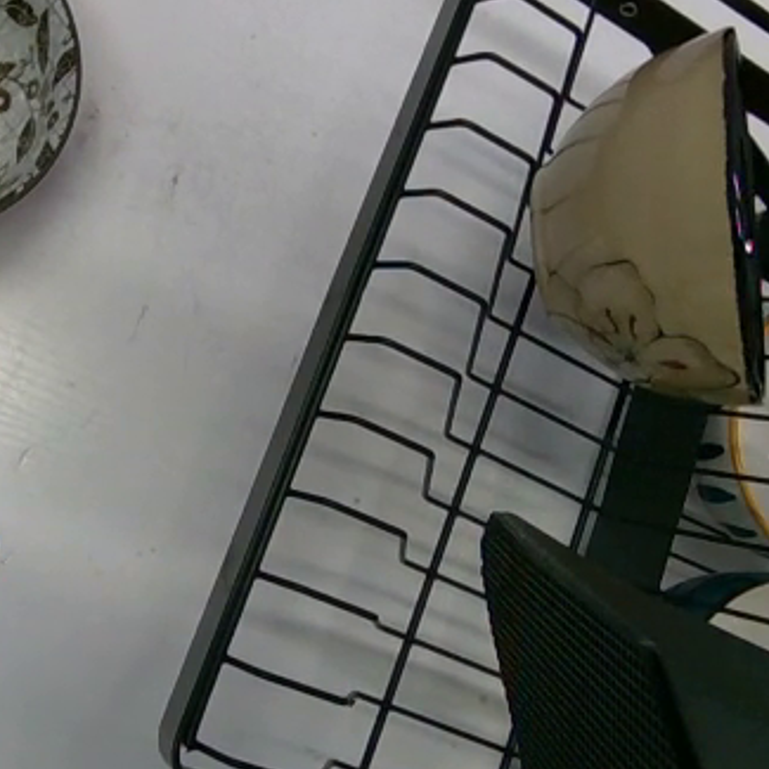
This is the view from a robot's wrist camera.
width across the cream painted bowl at [642, 209] (meters):
0.061
the cream painted bowl at [642, 209] len (meters):
0.091
the cream painted bowl at [642, 209] distance to camera (meters):
0.240
